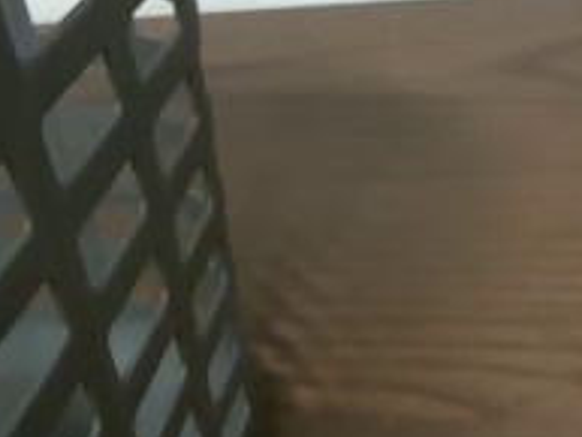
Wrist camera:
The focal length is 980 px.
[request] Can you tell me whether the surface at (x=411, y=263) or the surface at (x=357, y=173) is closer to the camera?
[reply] The surface at (x=411, y=263).
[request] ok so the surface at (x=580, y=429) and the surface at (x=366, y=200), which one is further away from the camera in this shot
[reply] The surface at (x=366, y=200).
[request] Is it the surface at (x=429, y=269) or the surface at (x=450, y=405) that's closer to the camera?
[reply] The surface at (x=450, y=405).
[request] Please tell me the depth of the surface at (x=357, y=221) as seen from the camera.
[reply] 16.9 inches.
